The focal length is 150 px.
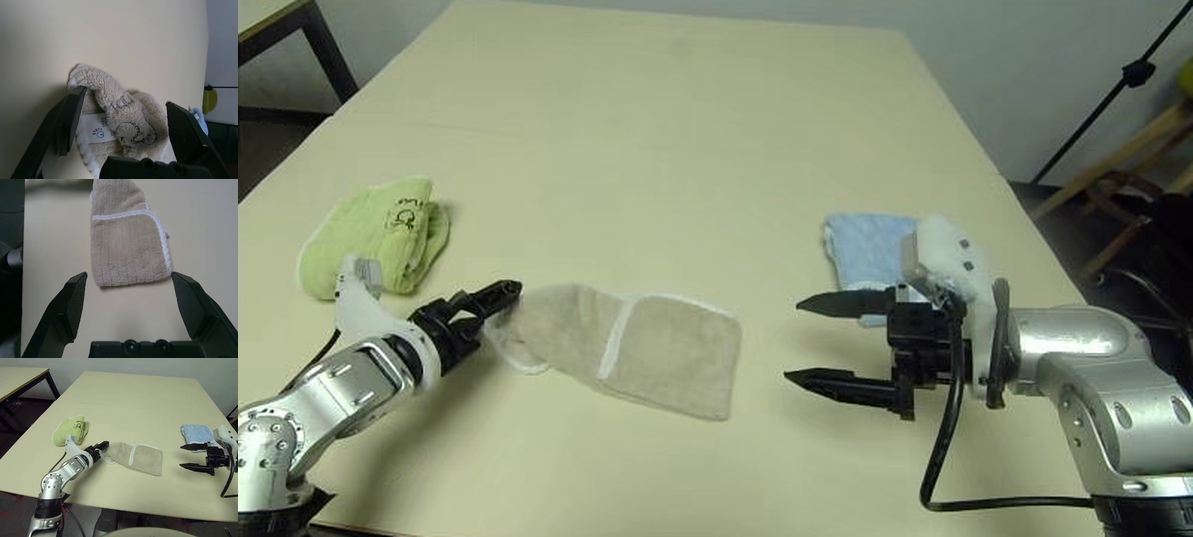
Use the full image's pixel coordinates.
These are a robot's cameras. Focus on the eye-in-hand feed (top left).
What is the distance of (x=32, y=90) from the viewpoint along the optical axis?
0.10 meters

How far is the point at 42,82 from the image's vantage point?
0.343 ft

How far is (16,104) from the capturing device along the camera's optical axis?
94 millimetres

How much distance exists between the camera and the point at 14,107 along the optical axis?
93 mm

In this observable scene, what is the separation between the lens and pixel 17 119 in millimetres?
94

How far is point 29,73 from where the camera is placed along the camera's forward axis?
0.10 meters

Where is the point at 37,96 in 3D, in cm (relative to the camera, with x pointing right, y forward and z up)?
(-5.7, 10.3, -0.4)

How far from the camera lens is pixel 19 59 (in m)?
0.09

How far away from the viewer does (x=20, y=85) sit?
0.10 metres

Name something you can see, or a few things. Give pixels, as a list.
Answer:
- black embroidered logo (130, 128)
- white care tag (97, 132)
